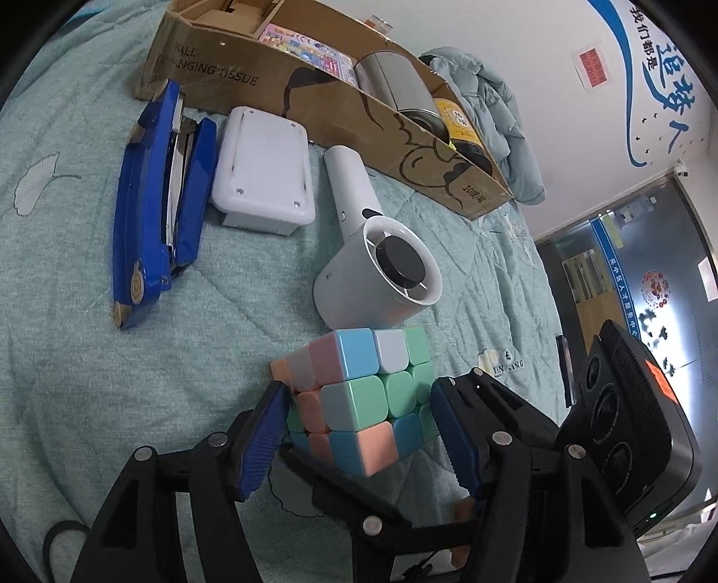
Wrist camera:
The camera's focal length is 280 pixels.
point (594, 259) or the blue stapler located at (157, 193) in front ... the blue stapler located at (157, 193)
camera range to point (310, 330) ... 16.1 cm
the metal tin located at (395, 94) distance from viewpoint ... 20.3 cm
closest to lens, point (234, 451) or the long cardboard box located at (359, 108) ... point (234, 451)
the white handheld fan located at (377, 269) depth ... 12.9 cm
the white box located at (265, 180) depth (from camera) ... 14.8 cm
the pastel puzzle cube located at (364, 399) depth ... 10.2 cm
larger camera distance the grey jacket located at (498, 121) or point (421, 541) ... the grey jacket located at (498, 121)
